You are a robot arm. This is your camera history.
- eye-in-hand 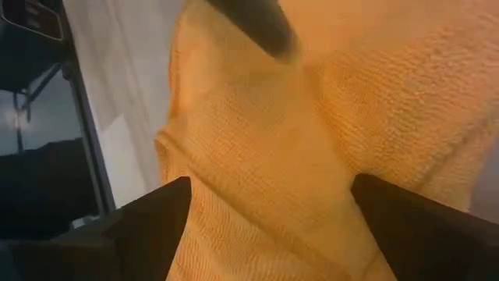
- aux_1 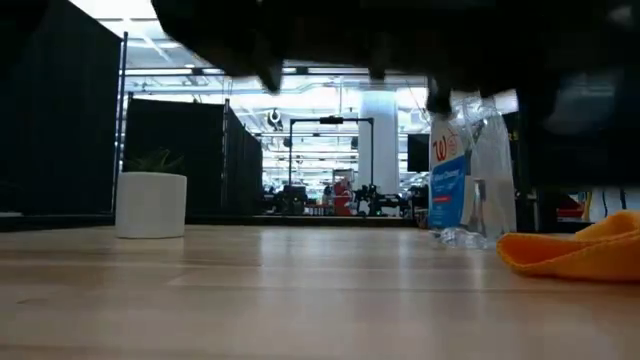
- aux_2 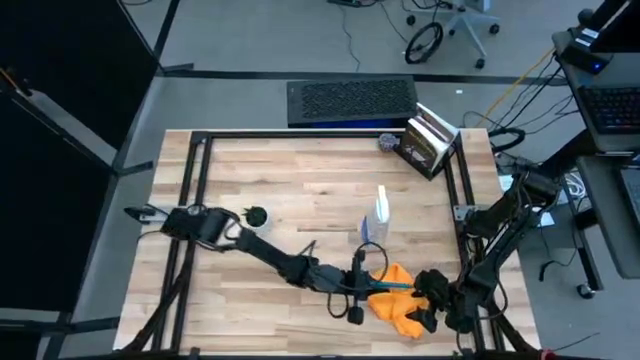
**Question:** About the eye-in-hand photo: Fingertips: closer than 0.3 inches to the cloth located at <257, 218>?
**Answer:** no

